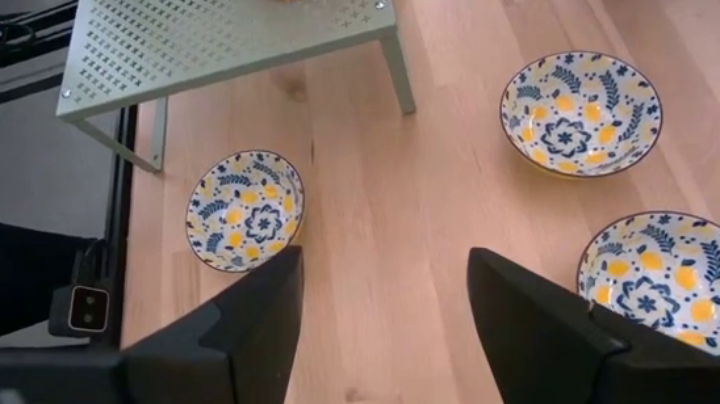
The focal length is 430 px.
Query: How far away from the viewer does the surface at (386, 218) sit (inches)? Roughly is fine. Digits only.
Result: 17
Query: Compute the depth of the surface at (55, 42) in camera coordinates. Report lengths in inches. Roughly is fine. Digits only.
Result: 31
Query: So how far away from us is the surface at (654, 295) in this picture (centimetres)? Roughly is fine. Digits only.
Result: 34
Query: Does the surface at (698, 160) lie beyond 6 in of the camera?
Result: Yes.
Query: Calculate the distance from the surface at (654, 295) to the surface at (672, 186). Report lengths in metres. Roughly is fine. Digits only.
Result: 0.10
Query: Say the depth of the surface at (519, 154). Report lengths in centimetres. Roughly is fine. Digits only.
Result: 41
